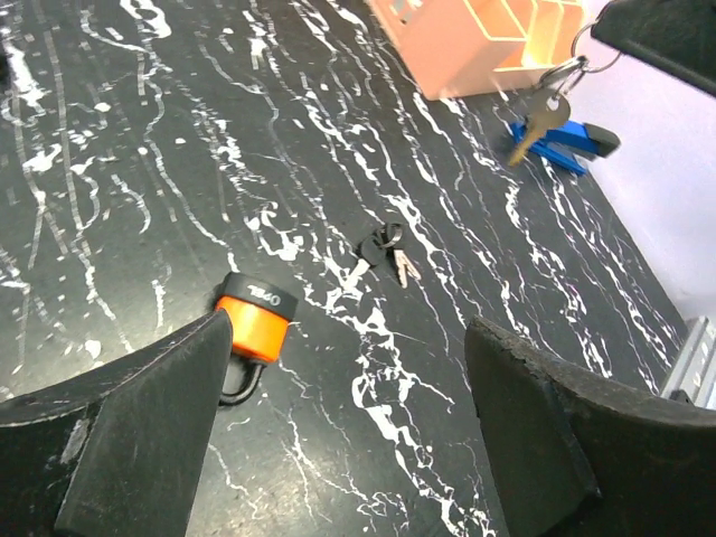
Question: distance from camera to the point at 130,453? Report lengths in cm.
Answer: 8.5 centimeters

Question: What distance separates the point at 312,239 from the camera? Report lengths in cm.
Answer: 32.2 centimeters

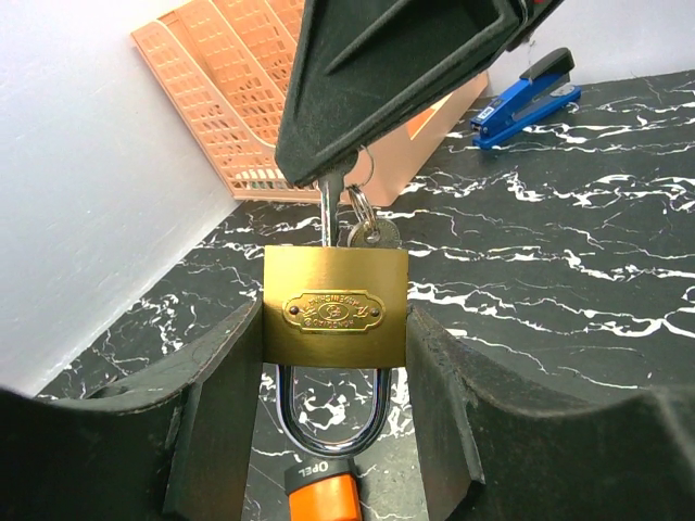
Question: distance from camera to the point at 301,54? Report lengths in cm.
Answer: 13.3 centimeters

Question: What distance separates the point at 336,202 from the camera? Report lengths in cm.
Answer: 15.0 centimeters

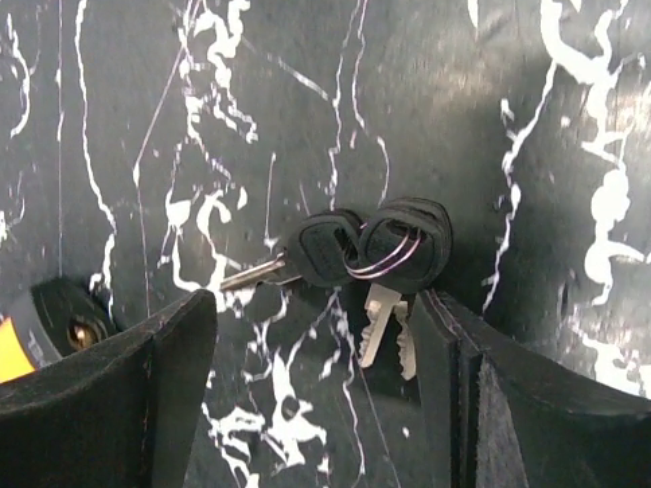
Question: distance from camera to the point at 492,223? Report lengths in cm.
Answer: 14.2 centimeters

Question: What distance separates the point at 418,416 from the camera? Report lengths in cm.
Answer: 16.1 centimeters

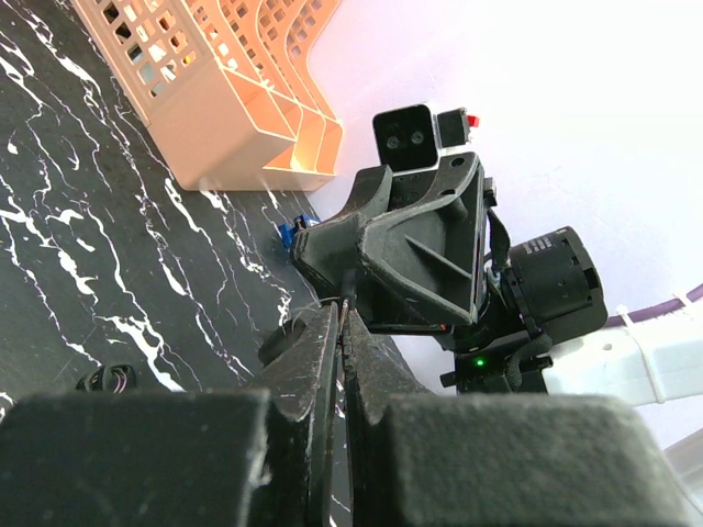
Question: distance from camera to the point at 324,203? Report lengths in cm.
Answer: 68.2 centimeters

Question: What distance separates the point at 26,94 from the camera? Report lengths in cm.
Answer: 27.8 centimeters

